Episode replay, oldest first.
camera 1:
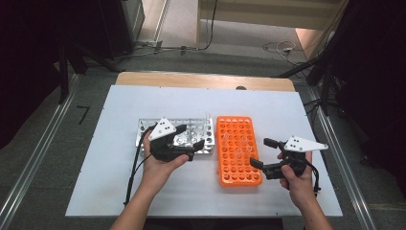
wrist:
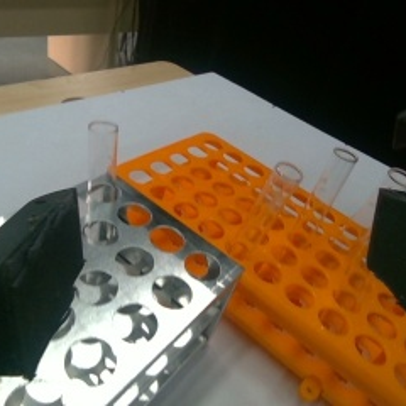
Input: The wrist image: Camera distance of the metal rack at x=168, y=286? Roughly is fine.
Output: 17 centimeters from the camera.
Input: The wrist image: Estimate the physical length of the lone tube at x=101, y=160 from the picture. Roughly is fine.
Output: Around 5 centimeters long.
